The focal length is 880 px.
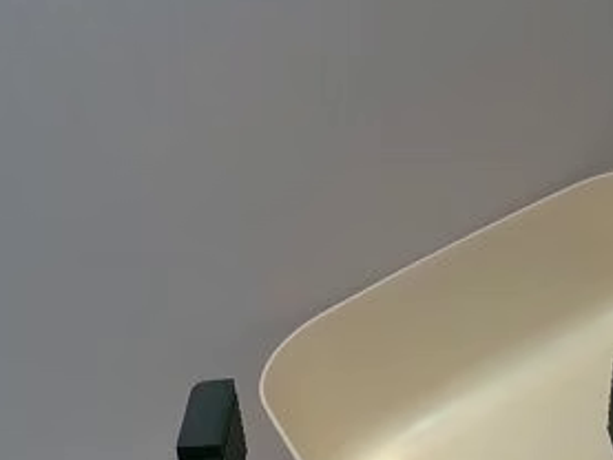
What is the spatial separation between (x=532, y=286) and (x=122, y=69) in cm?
22.6

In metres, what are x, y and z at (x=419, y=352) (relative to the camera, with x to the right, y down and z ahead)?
(0.055, 0.059, 0.417)

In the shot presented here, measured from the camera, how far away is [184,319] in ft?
1.267

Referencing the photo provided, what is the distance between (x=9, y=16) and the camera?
32.9 centimetres

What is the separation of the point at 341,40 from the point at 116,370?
0.564 ft

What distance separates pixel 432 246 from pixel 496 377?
73 millimetres

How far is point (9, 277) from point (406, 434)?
19.0 cm

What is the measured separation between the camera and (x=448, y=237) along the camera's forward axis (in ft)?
1.414

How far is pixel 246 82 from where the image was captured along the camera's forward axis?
0.371 metres

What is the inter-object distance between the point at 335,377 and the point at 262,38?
15.4 centimetres

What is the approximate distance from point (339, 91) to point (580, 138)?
0.472 feet

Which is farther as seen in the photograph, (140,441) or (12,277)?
(140,441)

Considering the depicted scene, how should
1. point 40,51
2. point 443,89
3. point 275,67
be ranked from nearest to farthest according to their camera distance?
1. point 40,51
2. point 275,67
3. point 443,89

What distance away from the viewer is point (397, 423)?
0.412m

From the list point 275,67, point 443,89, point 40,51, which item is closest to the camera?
point 40,51

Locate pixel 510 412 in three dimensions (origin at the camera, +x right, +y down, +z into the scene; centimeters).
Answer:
(9.7, 8.7, 41.0)

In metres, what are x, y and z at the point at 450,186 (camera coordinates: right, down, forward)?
(0.071, -0.021, 0.425)

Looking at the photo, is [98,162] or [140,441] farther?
[140,441]

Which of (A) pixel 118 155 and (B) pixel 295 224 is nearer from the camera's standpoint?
(A) pixel 118 155

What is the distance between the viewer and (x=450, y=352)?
423 mm

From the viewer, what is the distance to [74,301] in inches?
14.35

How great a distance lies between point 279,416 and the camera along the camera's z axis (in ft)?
1.174

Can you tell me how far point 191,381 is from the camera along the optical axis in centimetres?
39.3
